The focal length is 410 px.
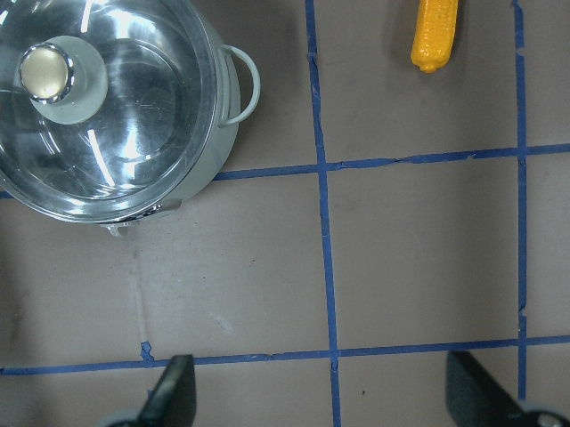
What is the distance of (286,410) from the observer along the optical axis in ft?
1.779

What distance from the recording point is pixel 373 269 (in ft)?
1.681

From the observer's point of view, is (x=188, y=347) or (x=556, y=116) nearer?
(x=556, y=116)

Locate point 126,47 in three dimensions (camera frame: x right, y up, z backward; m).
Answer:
(-0.179, 0.179, -0.450)

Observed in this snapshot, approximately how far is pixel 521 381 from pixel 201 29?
554 mm

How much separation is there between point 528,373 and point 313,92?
445mm

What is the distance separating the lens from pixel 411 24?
0.472 meters

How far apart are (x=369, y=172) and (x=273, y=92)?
0.149 metres

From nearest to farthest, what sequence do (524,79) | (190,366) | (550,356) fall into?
(190,366) < (524,79) < (550,356)

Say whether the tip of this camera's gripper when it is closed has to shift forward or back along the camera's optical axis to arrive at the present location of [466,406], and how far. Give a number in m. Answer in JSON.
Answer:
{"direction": "back", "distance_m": 0.030}

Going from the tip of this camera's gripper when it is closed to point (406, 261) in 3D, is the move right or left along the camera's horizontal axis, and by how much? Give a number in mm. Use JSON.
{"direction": "right", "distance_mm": 133}

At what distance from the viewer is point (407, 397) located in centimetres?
53.2

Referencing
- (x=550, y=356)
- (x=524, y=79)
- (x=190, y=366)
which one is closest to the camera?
(x=190, y=366)

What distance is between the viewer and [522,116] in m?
0.480

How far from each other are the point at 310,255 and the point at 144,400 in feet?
0.979

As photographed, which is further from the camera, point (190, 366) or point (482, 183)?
point (482, 183)

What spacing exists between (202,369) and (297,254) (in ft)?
0.654

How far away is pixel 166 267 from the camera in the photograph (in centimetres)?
52.4

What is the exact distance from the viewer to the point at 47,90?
1.001 ft

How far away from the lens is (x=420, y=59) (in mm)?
447

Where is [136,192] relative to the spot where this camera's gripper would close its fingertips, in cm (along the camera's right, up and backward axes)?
(-15.6, 7.7, -22.9)

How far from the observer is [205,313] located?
0.529 metres

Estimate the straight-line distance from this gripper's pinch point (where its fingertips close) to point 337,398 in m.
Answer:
0.423

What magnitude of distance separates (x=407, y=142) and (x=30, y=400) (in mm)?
604

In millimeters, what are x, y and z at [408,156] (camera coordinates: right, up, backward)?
(141, 65, -492)

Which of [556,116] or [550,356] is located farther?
[550,356]

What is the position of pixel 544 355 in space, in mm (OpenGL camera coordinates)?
(321, -183, -517)
